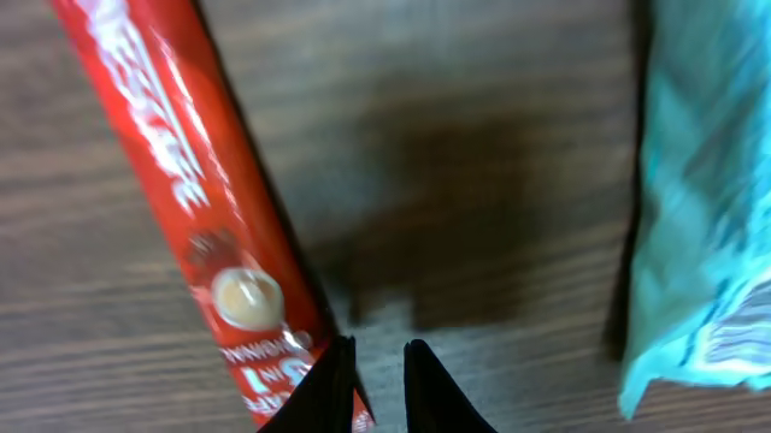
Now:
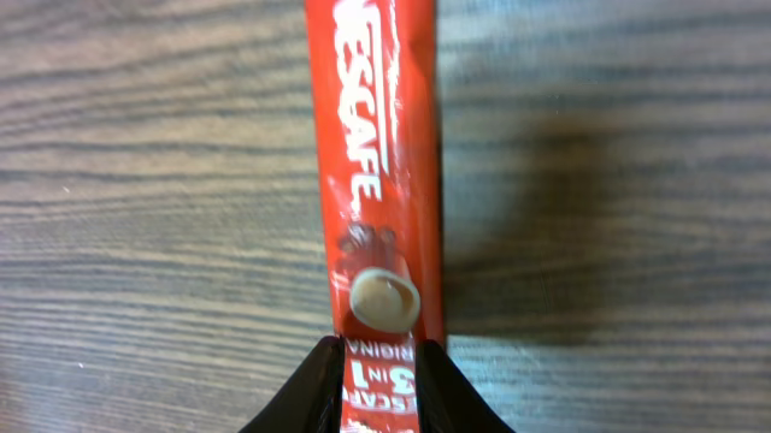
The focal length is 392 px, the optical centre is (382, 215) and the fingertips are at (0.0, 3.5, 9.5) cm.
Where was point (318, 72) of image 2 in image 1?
[101, 92]
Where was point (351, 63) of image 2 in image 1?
[127, 77]
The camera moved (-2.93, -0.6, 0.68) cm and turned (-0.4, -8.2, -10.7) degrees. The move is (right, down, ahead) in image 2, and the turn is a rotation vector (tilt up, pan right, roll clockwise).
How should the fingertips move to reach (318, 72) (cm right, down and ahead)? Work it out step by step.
Match in image 1: (101, 92)
Lens distortion: small
Corrected for the turn = (101, 92) rotated by (0.4, 8.2, 10.7) degrees = (202, 58)
Parallax in x = 202 - 318 = -116 px
Pixels from centre = 202 - 382 = -180 px
Depth = (focal length * move right - pixels from centre * move ahead) / parallax = (392 * (-2.93) - (-180) * 0.68) / (-116) = (-1148.56 - (-122.4)) / (-116) = -1026.16 / (-116) = 8.8 cm
Right of the camera = (x - centre x) * depth / focal length = (318 - 382) * 8.8 / 392 = -1.4 cm
Down from the camera = (y - centre y) * depth / focal length = (72 - 215) * 8.8 / 392 = -3.2 cm
From the fingertips = (right, down, depth) - fingertips = (-1.4, -3.2, 8.8) - (0.0, 3.5, 9.5) = (-1.4, -6.7, -0.7) cm
Between the fingers? no
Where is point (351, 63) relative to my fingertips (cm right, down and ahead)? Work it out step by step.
Match in image 1: (127, 77)
Lens distortion: small
Corrected for the turn = (127, 77) rotated by (0.4, 8.2, 10.7) degrees = (227, 47)
Parallax in x = 227 - 351 = -124 px
Pixels from centre = 227 - 382 = -155 px
Depth = (focal length * move right - pixels from centre * move ahead) / parallax = (392 * (-2.93) - (-155) * 0.68) / (-124) = (-1148.56 - (-105.4)) / (-124) = -1043.16 / (-124) = 8.4 cm
Right of the camera = (x - centre x) * depth / focal length = (351 - 382) * 8.4 / 392 = -0.7 cm
Down from the camera = (y - centre y) * depth / focal length = (63 - 215) * 8.4 / 392 = -3.3 cm
From the fingertips = (right, down, depth) - fingertips = (-0.7, -3.3, 8.4) - (0.0, 3.5, 9.5) = (-0.7, -6.8, -1.1) cm
Between the fingers? no
